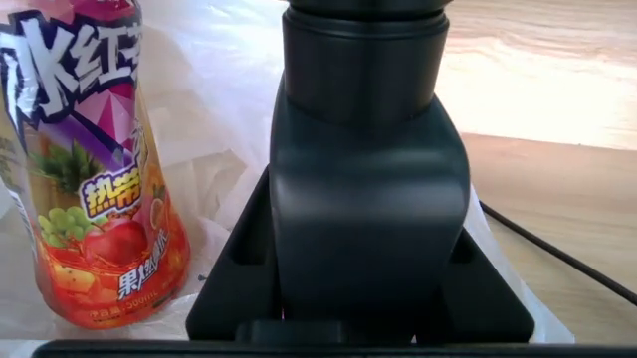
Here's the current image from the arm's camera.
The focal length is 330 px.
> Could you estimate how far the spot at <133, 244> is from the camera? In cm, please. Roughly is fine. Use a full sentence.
The spot at <133, 244> sits 12 cm from the camera.
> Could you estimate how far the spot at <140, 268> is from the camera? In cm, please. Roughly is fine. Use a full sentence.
The spot at <140, 268> sits 12 cm from the camera.
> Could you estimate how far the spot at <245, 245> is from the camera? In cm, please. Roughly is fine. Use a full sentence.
The spot at <245, 245> sits 8 cm from the camera.
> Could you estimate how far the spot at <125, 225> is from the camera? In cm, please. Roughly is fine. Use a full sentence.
The spot at <125, 225> sits 11 cm from the camera.
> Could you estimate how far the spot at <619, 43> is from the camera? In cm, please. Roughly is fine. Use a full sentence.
The spot at <619, 43> sits 28 cm from the camera.
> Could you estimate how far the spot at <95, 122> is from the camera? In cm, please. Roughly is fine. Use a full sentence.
The spot at <95, 122> sits 9 cm from the camera.
